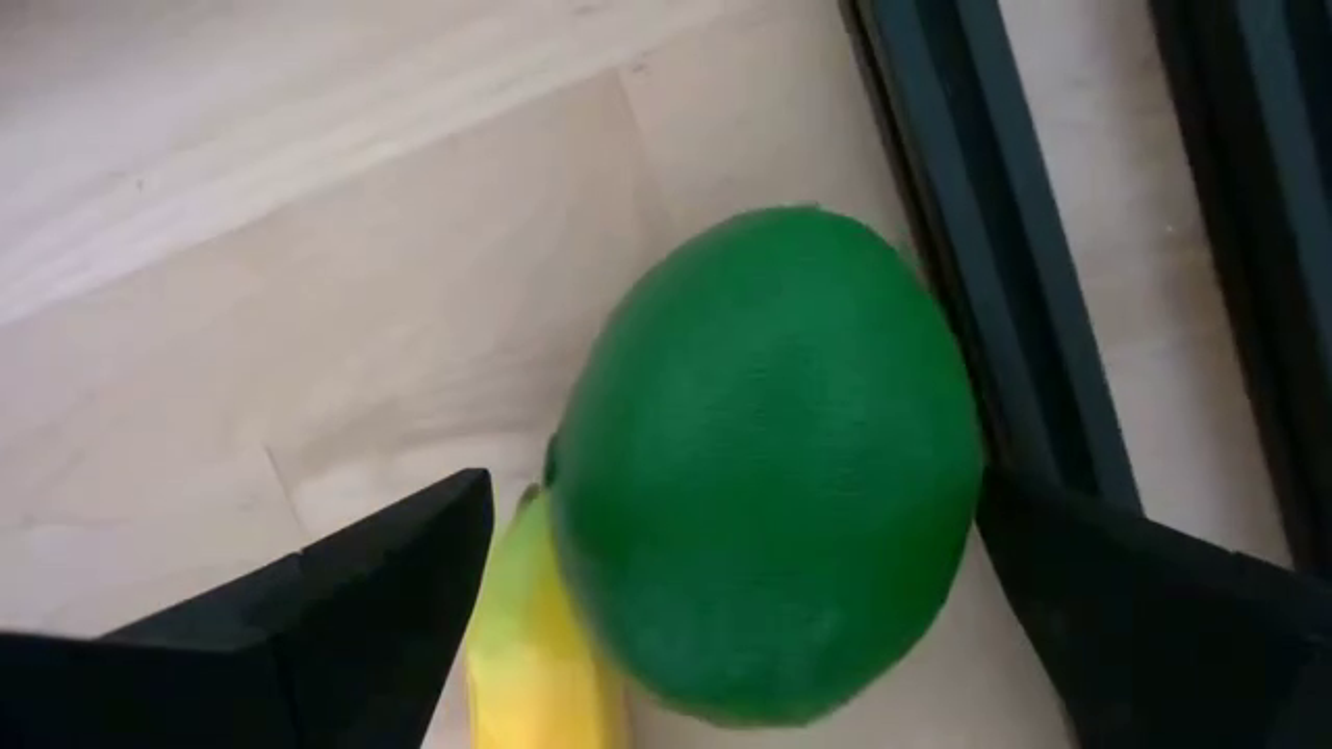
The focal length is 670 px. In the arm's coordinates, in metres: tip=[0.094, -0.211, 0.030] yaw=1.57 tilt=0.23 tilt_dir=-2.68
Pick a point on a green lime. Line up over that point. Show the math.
Green lime: pixel (769, 462)
Going straight down, the gripper lands at: (733, 492)
Gap right in the picture ≈ 0.005 m
Gap up in the picture ≈ 0.010 m
Picture right, in the arm's axes = (cos(yaw), sin(yaw)) = (cos(1.57), sin(1.57)) = (0.001, 1.000)
Picture up, in the arm's axes = (-sin(yaw), cos(yaw)) = (-1.000, 0.001)
Move = gap right × picture right + gap up × picture up = 0.005 × (0.001, 1.000) + 0.010 × (-1.000, 0.001) = (-0.010, 0.005) m
Goal = tip + move = (0.094, -0.211) + (-0.010, 0.005) = (0.084, -0.206) m
Distance to move = √((-0.010)² + 0.005²) = 0.011 m
Lined up to begin with (within 0.02 m)? 0.011 < 0.02, so yes
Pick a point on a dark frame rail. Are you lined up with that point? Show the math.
Dark frame rail: pixel (1000, 248)
Going straight down, the gripper lands at: (733, 492)
Gap right in the picture ≈ 0.047 m
Gap up in the picture ≈ 0.039 m
Picture right, in the arm's axes = (cos(yaw), sin(yaw)) = (cos(1.57), sin(1.57)) = (0.001, 1.000)
Picture up, in the arm's axes = (-sin(yaw), cos(yaw)) = (-1.000, 0.001)
Move = gap right × picture right + gap up × picture up = 0.047 × (0.001, 1.000) + 0.039 × (-1.000, 0.001) = (-0.039, 0.047) m
Goal = tip + move = (0.094, -0.211) + (-0.039, 0.047) = (0.055, -0.164) m
Distance to move = √((-0.039)² + 0.047²) = 0.061 m
Lined up (within 0.02 m)? 0.061 ≥ 0.02, so no
